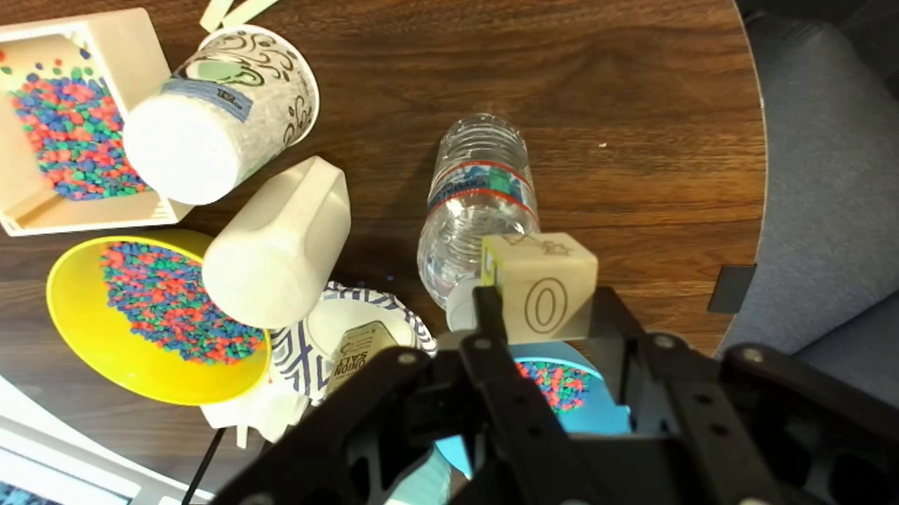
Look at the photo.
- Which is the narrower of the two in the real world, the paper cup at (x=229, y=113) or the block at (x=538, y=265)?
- the block
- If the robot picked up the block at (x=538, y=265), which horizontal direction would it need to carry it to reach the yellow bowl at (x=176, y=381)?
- left
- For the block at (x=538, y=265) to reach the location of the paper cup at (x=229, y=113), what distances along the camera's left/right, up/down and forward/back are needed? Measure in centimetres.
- left 14.6 cm, up 7.9 cm, forward 11.9 cm
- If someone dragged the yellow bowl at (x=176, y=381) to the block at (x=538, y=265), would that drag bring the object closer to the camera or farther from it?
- closer
